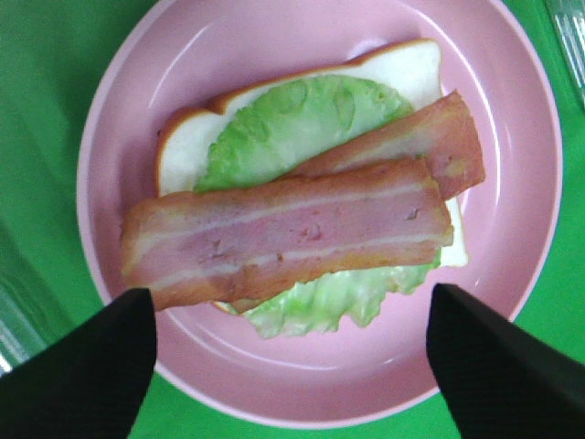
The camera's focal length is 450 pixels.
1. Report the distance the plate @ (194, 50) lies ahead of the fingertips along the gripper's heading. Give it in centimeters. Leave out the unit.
8.6
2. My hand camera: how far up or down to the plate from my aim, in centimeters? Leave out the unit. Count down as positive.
-6.4
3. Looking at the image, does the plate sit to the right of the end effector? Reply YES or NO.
NO.
